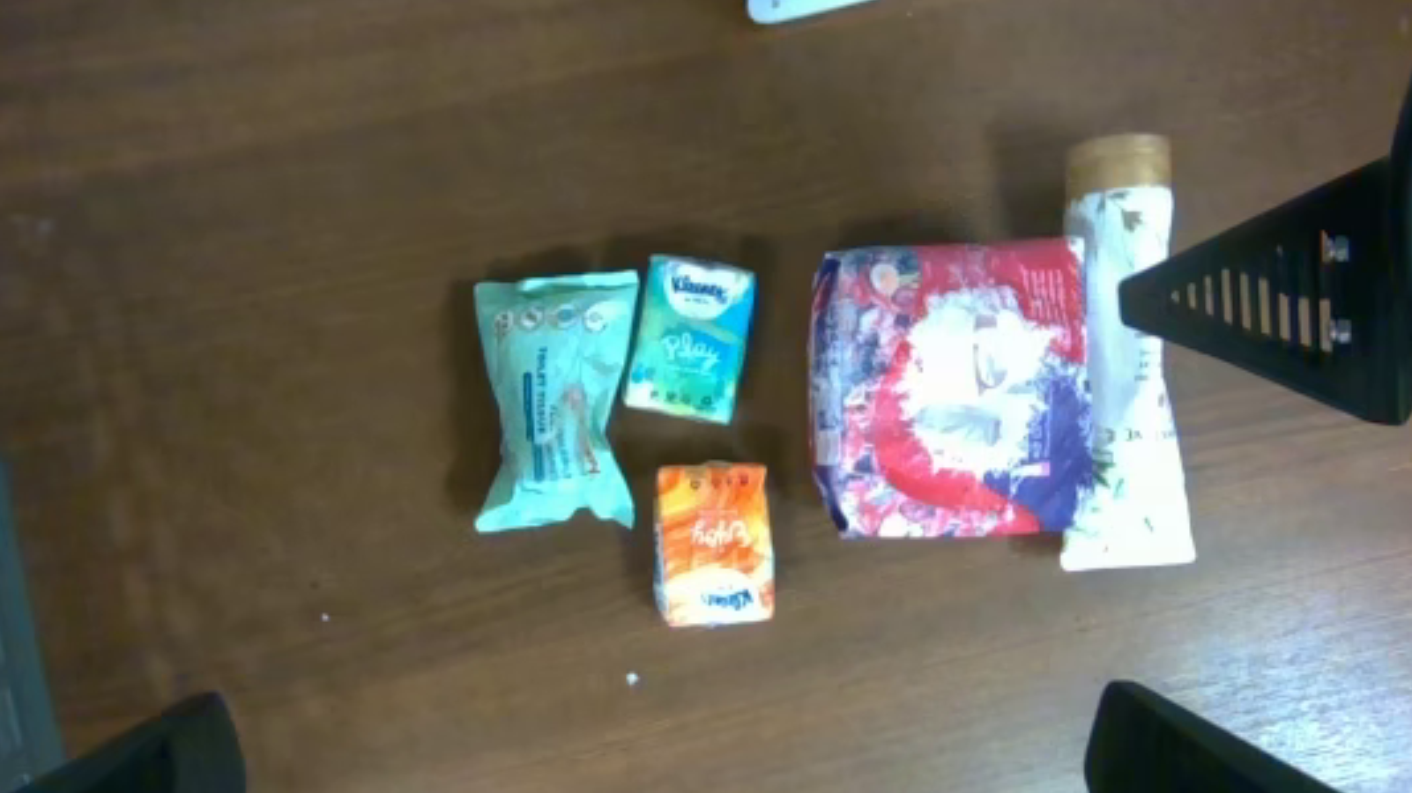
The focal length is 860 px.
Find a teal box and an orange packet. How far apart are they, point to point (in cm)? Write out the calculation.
Teal box: pixel (702, 294), depth ≈ 41.5 cm
Orange packet: pixel (712, 506), depth ≈ 40.6 cm
Gap across the image ≈ 10.1 cm
Depth gap = 41.5 - 40.6 = 0.9 cm
Total distance = sqrt(gap across the image^2 + depth gap^2) = sqrt(10.1^2 + 0.9^2) = 10.1 cm
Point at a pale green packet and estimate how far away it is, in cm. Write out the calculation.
Position in the image: (553, 321)
Edges: (557, 278), (557, 522)
Apparent span = 522 - 278 = 244 px
True span ≈ 11.5 cm
Depth = focal length * true span / apparent span = 860 * 11.5 / 244 = 40.5 cm
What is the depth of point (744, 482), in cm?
41.1
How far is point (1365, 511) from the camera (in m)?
0.457
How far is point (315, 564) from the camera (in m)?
0.419
